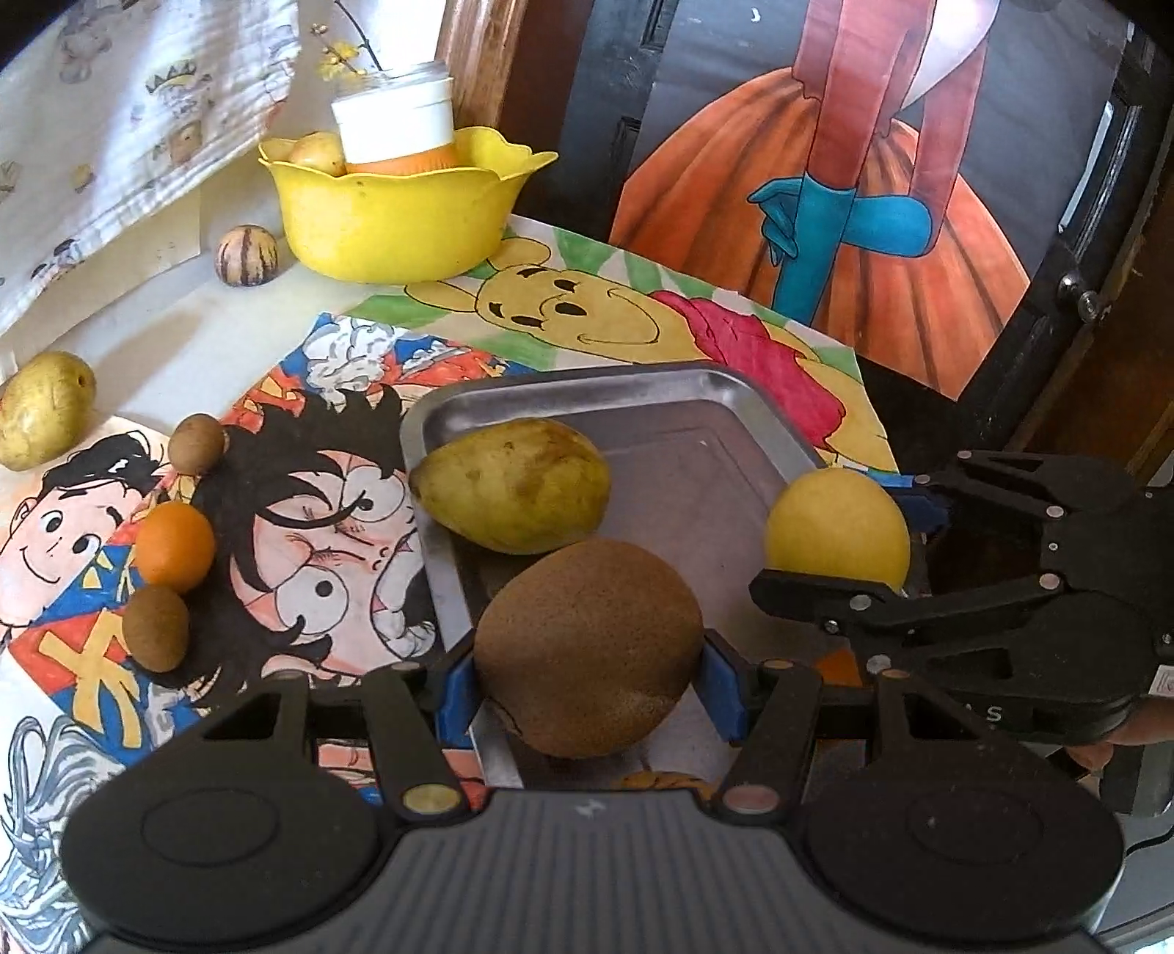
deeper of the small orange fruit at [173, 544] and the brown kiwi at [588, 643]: The small orange fruit.
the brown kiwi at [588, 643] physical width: 5.6 centimetres.
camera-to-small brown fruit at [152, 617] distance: 13.5 centimetres.
